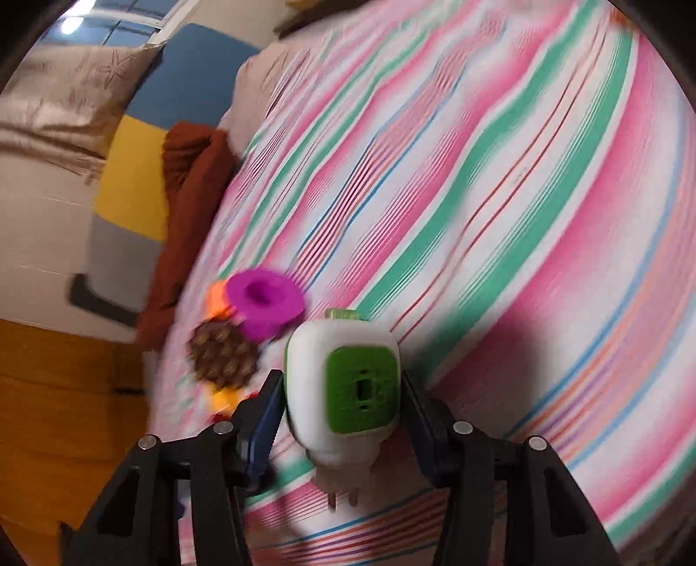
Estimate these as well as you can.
Prompt: Can you see whether the spot at (337,475) or the spot at (138,269) is farther from the camera?
Response: The spot at (138,269).

Prompt: How far would I have to move to get from the spot at (399,93) to the spot at (319,235) in a straight line?
Response: 13.4 cm.

Prompt: Work out how far the spot at (399,93) is from the camera's viewpoint.
Response: 15.8 cm.

Prompt: As seen in the photo, which lies farther from the camera: the spot at (458,87) or the spot at (173,178)?
Response: The spot at (173,178).

